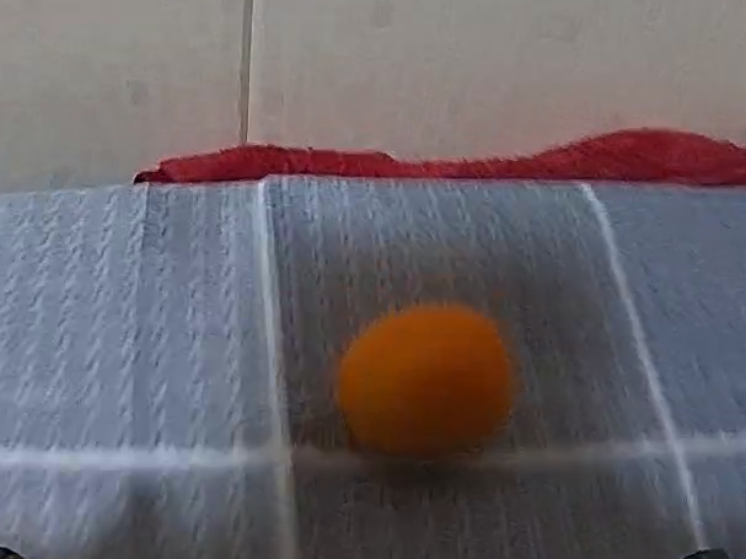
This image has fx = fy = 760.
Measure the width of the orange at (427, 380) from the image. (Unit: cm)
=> 3.9 cm wide.
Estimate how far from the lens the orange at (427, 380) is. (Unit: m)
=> 0.157 m, roughly.
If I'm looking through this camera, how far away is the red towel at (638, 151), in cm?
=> Around 25.5 cm.
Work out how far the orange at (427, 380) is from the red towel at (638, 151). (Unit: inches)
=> It's about 6.0 in.
